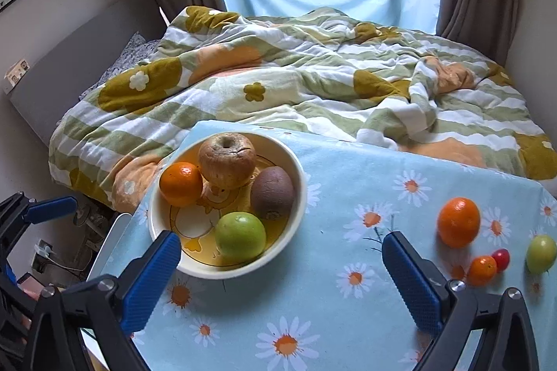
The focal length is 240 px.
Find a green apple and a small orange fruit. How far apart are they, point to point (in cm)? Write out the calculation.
Green apple: pixel (240, 233), depth ≈ 22.1 cm
Small orange fruit: pixel (181, 179), depth ≈ 27.0 cm
Offset across the image ≈ 9.3 cm
Depth offset = 27.0 - 22.1 = 4.9 cm
Total distance = √(offset across the image² + depth offset²) = √(9.3² + 4.9²) = 10.5 cm
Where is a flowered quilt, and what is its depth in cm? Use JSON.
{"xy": [332, 74], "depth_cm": 67.7}
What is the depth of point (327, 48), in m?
0.797
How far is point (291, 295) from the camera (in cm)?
22.5
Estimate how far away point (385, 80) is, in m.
0.708
